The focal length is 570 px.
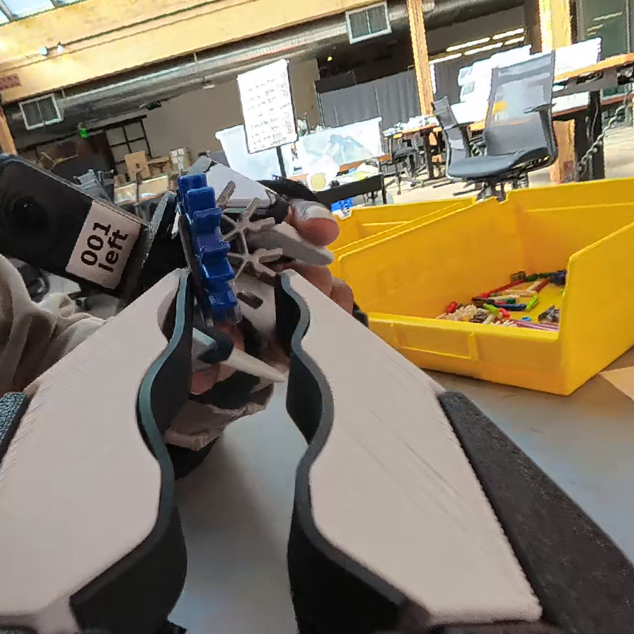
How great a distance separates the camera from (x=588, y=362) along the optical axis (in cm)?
43.0

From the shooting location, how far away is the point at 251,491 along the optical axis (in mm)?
372

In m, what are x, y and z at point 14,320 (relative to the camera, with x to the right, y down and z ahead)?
(-0.229, 0.002, 0.400)

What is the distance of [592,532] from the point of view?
7.7 cm

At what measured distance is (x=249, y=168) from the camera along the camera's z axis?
3026mm

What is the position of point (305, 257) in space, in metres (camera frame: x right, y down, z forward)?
(-0.006, -0.021, 0.210)

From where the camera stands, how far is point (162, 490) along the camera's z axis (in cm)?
7.5

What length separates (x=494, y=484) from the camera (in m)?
0.083

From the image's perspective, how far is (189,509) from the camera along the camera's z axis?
0.362 metres

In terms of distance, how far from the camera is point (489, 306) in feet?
2.010

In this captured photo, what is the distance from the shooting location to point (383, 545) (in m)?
0.071

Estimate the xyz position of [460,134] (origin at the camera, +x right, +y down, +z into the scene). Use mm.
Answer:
(968, -1292, 4308)
